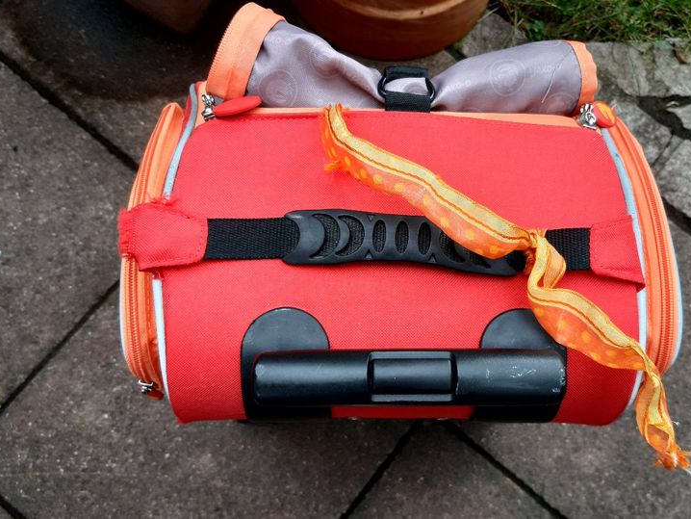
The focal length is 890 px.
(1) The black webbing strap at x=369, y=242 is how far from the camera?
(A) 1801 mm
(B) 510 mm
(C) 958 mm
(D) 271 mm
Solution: (B) 510 mm
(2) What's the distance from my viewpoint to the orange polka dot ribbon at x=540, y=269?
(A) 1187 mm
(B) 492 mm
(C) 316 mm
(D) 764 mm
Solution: (B) 492 mm
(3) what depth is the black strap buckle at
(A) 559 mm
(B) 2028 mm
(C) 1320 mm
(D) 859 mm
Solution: (A) 559 mm
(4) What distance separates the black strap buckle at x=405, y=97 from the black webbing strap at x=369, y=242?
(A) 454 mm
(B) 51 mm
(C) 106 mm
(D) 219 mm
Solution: (C) 106 mm
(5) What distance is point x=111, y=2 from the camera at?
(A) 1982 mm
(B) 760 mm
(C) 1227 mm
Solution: (B) 760 mm
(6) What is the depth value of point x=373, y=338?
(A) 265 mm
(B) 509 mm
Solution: (B) 509 mm
